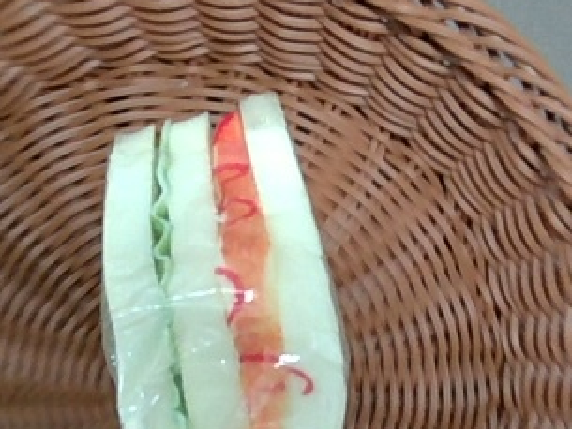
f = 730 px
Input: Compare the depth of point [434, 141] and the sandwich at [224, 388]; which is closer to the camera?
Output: The closer one is the sandwich at [224, 388].
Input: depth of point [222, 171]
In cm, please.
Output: It's 16.5 centimetres away.
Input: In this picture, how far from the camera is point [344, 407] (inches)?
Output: Somewhere near 5.5 inches.
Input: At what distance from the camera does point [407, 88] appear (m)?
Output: Its depth is about 0.231 metres.
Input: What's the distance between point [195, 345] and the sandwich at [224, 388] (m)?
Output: About 0.011 metres apart.
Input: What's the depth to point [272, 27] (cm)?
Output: 23.0 centimetres or so.
